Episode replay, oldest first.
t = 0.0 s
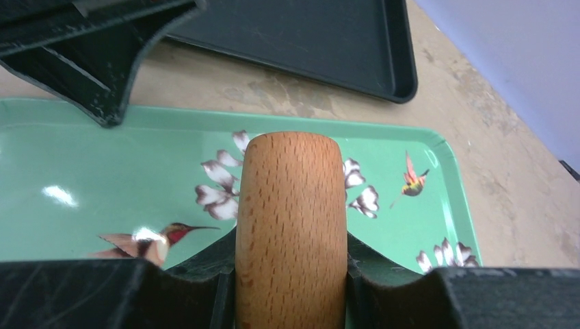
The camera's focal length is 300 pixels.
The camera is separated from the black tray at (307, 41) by 32.1 centimetres.
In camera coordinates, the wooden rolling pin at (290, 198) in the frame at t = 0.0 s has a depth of 8.9 centimetres.
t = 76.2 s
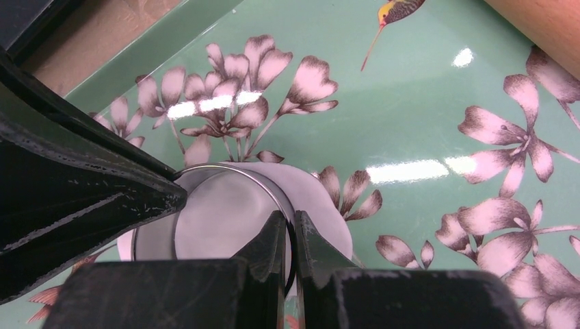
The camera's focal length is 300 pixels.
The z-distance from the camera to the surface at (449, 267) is 15.3 centimetres.
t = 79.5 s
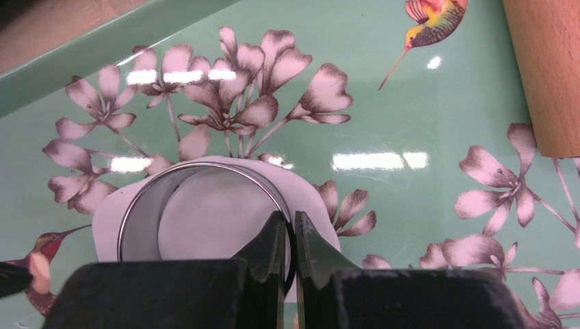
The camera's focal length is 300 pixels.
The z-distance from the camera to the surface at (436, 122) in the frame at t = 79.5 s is 16.3 centimetres.
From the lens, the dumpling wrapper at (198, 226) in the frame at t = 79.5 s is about 16.2 centimetres away.
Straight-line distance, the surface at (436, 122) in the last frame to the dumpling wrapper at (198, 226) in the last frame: 14.3 centimetres.
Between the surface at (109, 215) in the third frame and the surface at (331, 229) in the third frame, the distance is 12.4 centimetres.
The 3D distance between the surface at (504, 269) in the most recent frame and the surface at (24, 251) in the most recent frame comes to 28.1 centimetres.
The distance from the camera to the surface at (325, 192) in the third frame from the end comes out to 9.4 centimetres.
